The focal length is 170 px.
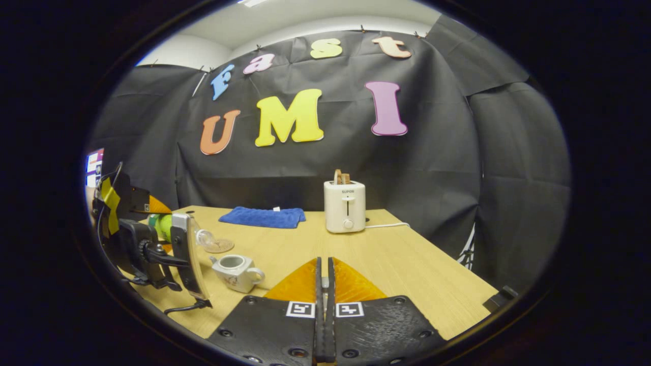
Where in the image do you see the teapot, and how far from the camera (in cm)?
(235, 272), 20.0 cm

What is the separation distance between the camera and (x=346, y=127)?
0.690 metres

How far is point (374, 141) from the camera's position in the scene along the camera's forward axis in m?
0.679

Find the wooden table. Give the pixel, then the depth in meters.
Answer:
(407,264), 0.296 meters

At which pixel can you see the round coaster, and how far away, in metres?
(218,245), 0.383 metres

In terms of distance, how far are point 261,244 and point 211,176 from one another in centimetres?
77.3

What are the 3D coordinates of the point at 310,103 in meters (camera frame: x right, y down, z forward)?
(-0.068, -0.535, 0.707)

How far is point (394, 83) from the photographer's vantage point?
58.0 cm

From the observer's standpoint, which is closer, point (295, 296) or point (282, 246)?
point (295, 296)

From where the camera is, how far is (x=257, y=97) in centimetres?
76.2

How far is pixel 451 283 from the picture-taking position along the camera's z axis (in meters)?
0.192

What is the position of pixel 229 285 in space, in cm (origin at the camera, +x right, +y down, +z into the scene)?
(-15.8, 16.5, 20.9)

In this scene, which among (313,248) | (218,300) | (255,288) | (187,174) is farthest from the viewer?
(187,174)

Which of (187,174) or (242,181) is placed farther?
(187,174)

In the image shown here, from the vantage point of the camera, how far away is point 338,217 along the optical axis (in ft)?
1.673

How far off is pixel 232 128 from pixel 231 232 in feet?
2.361

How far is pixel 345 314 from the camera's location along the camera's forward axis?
6.1cm

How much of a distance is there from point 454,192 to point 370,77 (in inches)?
30.43

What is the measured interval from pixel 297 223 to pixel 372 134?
53.4 cm

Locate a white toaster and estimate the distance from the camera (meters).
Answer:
(345, 206), 0.502 meters

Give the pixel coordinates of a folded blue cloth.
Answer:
[262,217]

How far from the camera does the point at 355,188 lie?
1.618ft

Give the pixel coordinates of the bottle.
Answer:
(164,225)
